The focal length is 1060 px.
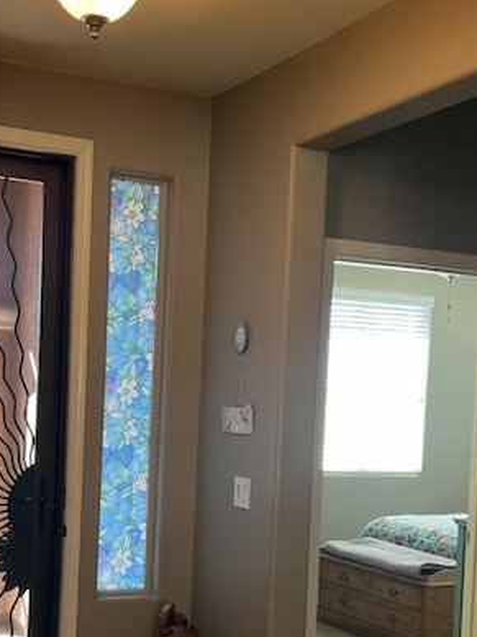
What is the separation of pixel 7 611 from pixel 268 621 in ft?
3.62

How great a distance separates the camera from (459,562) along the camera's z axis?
15.9 feet

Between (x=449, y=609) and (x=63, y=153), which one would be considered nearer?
(x=63, y=153)

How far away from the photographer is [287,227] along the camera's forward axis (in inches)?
152

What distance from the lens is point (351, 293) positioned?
752cm

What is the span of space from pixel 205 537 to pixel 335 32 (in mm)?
1966

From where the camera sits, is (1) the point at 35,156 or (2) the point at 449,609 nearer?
(1) the point at 35,156

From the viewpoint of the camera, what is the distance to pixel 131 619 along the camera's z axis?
13.8 ft

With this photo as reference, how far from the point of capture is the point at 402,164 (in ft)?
14.0

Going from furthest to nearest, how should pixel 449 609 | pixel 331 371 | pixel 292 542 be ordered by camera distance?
pixel 331 371, pixel 449 609, pixel 292 542

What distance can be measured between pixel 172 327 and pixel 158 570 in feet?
3.29

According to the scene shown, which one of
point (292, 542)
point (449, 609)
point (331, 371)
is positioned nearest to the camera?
point (292, 542)

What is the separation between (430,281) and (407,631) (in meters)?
2.83

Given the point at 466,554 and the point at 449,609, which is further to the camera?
the point at 449,609

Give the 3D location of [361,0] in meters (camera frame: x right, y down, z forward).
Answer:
(0.37, -0.95, 3.40)

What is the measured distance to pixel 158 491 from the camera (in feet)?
14.2

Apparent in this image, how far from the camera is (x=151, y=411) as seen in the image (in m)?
4.34

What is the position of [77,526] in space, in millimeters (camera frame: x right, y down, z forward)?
(-642, 827, 4137)

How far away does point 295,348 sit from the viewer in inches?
152

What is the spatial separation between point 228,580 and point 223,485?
0.38 metres

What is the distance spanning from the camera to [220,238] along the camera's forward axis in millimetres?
4326

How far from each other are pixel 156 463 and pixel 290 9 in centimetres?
184

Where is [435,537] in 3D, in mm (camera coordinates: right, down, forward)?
(1207, 1340, 6423)
